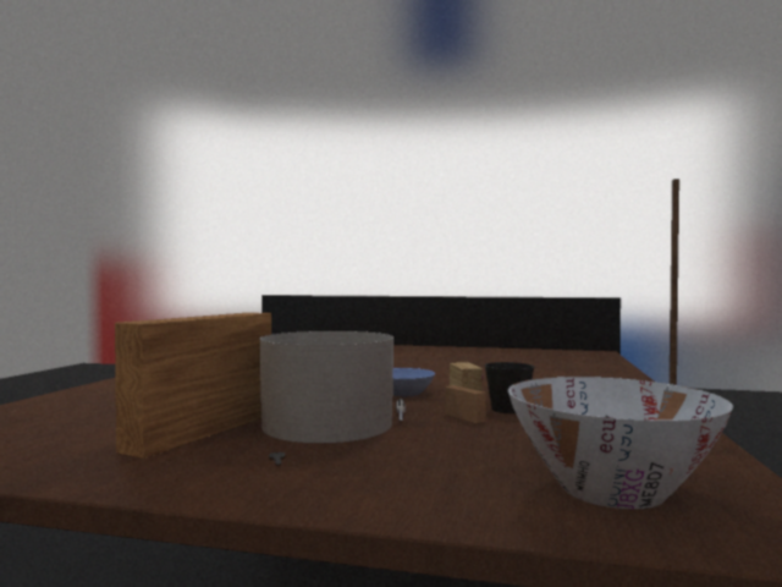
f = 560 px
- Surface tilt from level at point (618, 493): 55°
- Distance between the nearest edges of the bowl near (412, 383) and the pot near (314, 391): 11 centimeters
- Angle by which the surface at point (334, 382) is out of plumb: 1°
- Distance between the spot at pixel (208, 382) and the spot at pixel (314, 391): 16 centimeters
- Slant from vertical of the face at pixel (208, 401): 0°
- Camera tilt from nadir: 89°
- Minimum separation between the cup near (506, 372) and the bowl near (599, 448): 21 centimeters
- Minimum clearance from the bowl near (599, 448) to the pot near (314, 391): 22 centimeters
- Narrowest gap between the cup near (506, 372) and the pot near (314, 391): 17 centimeters
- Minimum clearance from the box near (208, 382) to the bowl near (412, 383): 22 centimeters
